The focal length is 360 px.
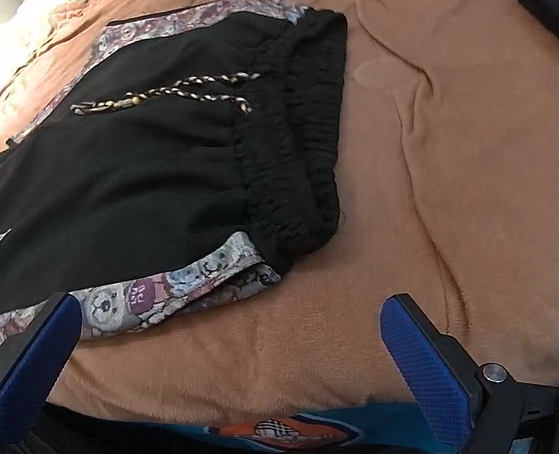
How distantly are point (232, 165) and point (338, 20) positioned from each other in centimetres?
19.9

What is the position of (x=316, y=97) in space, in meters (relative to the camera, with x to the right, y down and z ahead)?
(0.028, -0.091, 0.256)

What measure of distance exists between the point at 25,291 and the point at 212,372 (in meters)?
0.168

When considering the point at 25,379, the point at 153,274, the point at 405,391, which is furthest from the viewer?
the point at 153,274

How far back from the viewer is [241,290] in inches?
7.57

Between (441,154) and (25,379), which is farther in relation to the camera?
(441,154)

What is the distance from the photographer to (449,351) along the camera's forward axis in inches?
3.41

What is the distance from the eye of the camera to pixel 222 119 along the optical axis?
257mm

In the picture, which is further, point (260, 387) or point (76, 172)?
point (76, 172)

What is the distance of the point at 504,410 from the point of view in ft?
0.206

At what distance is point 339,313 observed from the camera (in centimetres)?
18.0

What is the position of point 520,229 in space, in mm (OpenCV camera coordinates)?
(127, 3, 168)

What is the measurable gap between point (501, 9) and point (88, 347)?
1.502 feet

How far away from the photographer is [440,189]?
197 millimetres

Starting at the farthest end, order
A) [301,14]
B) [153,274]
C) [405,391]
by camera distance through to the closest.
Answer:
[301,14] → [153,274] → [405,391]

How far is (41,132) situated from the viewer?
36.8 cm

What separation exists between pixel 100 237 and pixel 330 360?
172mm

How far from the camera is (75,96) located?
471 millimetres

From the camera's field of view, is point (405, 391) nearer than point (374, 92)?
Yes

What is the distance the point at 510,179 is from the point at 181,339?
0.677ft

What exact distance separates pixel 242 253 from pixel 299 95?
133mm

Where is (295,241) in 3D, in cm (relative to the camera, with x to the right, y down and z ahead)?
(0.8, 0.7, 18.5)

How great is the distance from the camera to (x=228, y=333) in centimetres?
19.2
